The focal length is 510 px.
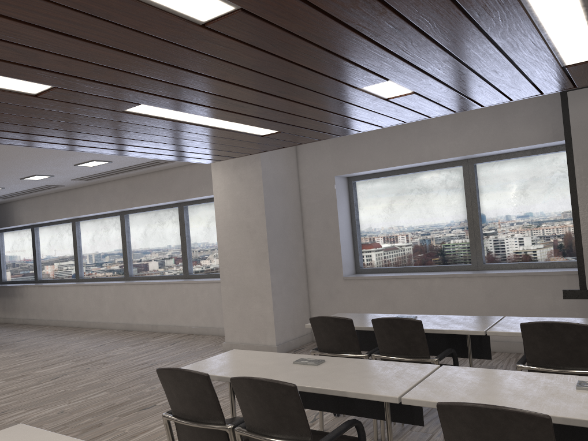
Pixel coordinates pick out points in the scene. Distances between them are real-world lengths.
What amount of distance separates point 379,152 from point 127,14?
16.9 feet

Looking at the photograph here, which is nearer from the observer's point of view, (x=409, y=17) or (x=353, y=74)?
(x=409, y=17)

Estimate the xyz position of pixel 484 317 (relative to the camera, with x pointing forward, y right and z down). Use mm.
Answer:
(4082, 1517, 771)

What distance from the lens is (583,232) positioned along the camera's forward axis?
4.93 meters

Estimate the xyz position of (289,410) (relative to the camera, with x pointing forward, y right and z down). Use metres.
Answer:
(2.27, -0.02, 0.84)

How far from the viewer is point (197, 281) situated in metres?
8.79

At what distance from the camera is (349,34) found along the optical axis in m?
2.36

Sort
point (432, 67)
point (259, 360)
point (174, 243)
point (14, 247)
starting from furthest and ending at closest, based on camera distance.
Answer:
point (14, 247) → point (174, 243) → point (259, 360) → point (432, 67)

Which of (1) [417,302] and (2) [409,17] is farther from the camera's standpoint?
(1) [417,302]

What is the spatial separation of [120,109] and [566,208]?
199 inches

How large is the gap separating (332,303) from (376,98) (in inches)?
166

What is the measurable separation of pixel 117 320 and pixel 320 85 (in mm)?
8329

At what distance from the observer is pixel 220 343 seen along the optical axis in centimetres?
783

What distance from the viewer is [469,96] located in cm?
375

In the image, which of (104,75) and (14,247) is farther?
(14,247)

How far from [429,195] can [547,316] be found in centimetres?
208

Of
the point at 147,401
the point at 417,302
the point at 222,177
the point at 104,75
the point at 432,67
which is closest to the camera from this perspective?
the point at 104,75

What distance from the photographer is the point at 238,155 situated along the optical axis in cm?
551

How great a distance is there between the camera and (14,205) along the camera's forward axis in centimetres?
1225

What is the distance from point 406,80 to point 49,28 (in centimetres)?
204

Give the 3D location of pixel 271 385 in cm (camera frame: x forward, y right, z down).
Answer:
(226, -10, 73)

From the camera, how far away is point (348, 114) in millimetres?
3979

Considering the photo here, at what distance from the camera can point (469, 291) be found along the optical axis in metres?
6.18
